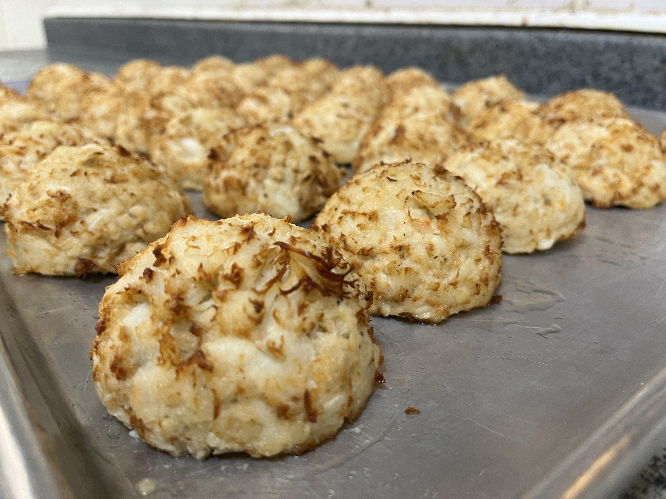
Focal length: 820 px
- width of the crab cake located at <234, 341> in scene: 6 centimetres
